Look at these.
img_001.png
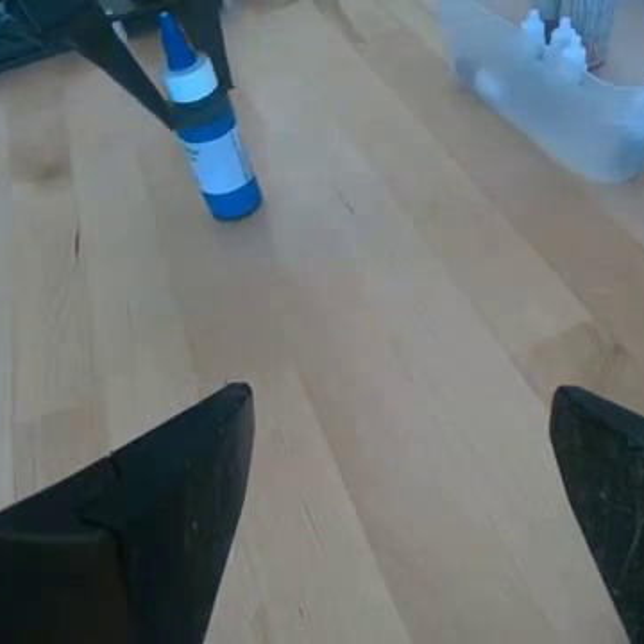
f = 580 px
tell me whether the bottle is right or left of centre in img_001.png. left
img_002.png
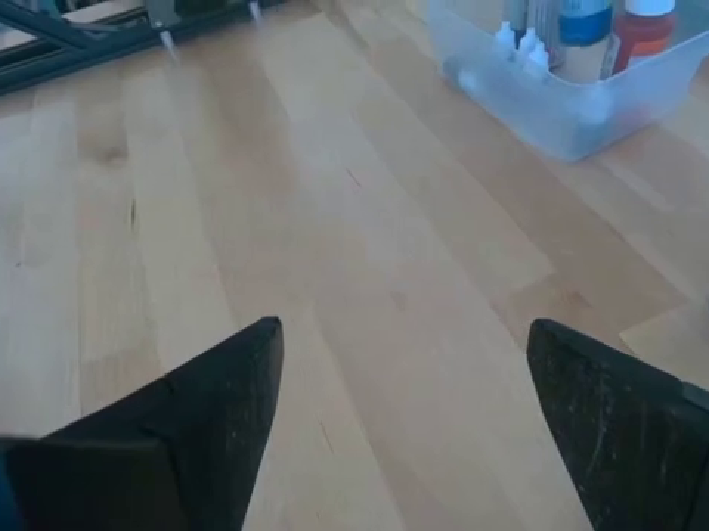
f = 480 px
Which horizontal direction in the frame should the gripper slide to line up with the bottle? right
